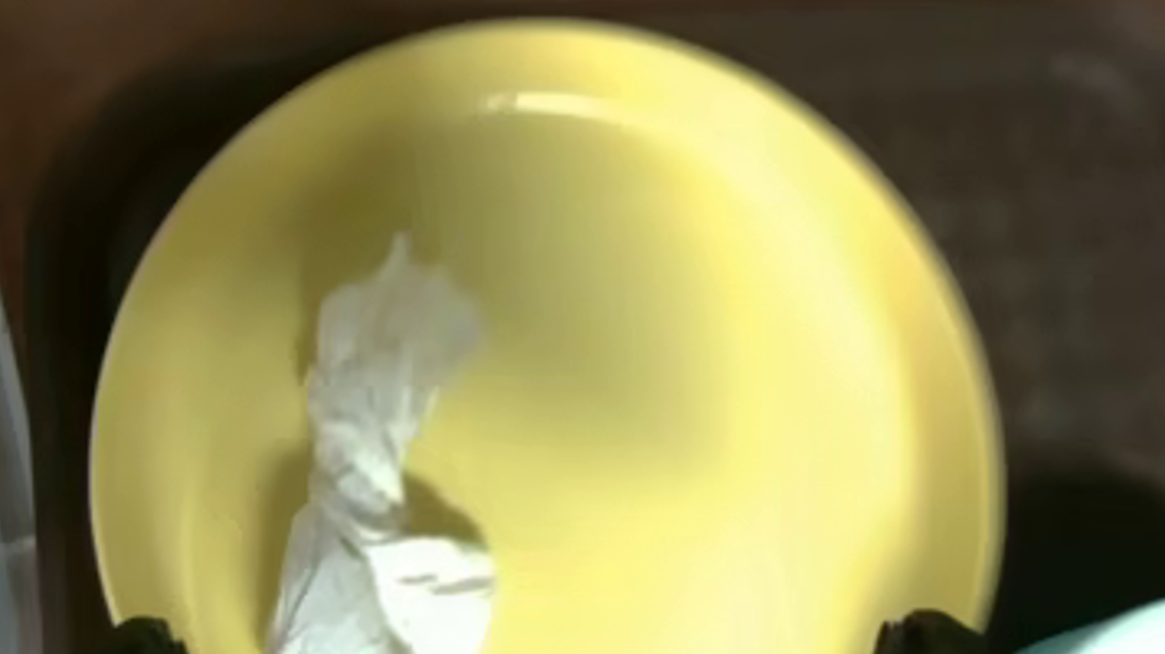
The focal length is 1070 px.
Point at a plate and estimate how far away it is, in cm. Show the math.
Location: (708, 439)
Endpoints: (93, 451), (996, 451)
Size in pixels = 996 - 93 = 903 px
True size ~ 18.6 cm
Depth = focal length * true size / size in pixels = 1070 * 18.6 / 903 = 22.0 cm
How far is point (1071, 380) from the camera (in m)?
0.265
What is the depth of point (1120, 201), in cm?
28.0
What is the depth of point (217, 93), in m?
0.248
